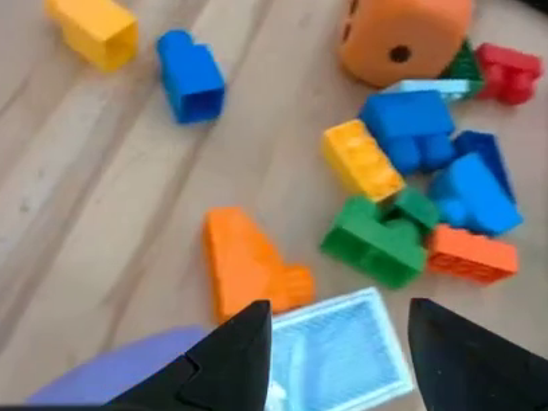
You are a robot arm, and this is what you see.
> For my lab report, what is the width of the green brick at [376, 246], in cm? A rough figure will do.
About 4 centimeters
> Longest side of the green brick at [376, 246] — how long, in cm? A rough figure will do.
About 6 centimeters
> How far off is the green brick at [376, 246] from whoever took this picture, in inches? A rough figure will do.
About 11 inches
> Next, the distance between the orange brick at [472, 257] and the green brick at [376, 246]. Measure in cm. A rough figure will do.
About 7 centimeters
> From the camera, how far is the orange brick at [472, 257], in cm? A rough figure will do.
About 29 centimeters
